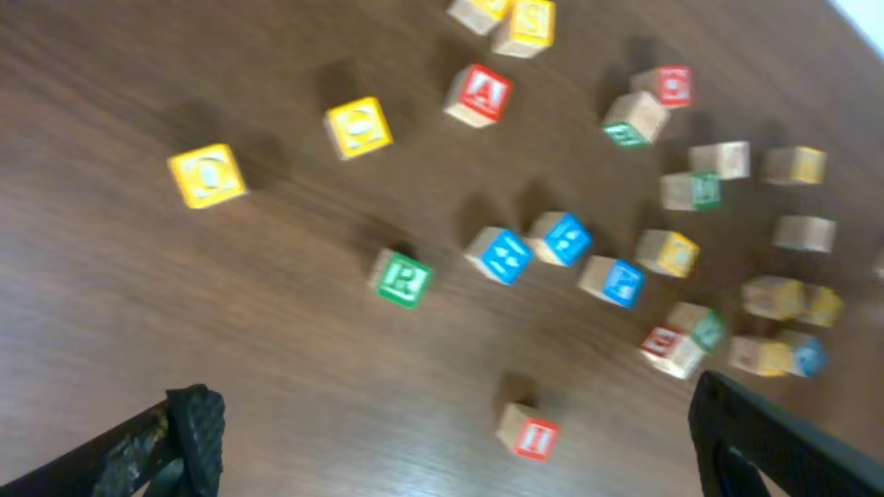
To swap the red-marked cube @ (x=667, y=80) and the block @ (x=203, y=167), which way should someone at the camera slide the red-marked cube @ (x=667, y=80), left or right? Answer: left
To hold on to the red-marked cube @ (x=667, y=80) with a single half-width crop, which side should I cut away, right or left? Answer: left
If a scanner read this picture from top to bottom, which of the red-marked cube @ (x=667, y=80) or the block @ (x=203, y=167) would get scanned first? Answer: the red-marked cube
